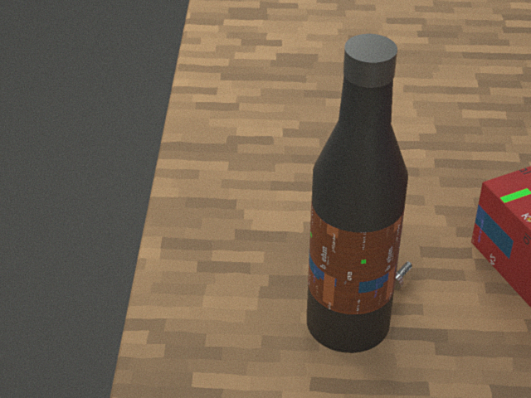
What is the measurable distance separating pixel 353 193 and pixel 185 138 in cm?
30.5

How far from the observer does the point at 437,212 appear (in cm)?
81.6

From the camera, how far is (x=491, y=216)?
0.751 metres

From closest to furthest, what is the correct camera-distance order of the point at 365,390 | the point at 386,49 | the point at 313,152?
the point at 386,49 → the point at 365,390 → the point at 313,152

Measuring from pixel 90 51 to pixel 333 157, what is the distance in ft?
6.564

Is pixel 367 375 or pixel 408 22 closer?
pixel 367 375

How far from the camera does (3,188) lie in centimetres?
213.4

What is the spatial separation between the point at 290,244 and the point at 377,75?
24.5 cm

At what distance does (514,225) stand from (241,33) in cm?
40.0

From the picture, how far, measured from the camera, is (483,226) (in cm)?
76.6

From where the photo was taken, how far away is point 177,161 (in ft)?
2.836

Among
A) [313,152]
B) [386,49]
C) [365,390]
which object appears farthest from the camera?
[313,152]

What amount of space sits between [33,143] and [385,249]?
1.714 m

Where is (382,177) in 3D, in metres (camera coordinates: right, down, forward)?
(0.071, -0.013, 0.611)

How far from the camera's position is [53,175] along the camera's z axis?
216.7 cm

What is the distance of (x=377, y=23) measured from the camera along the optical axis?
103.2cm

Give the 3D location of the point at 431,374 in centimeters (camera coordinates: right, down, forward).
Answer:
(11.3, 12.0, 69.2)

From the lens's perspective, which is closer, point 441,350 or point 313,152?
point 441,350

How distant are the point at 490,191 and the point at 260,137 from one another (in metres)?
0.230

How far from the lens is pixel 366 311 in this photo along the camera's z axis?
0.679 meters

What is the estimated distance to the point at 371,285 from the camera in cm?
66.4

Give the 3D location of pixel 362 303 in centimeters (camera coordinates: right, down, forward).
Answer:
(6.4, 7.0, 67.3)
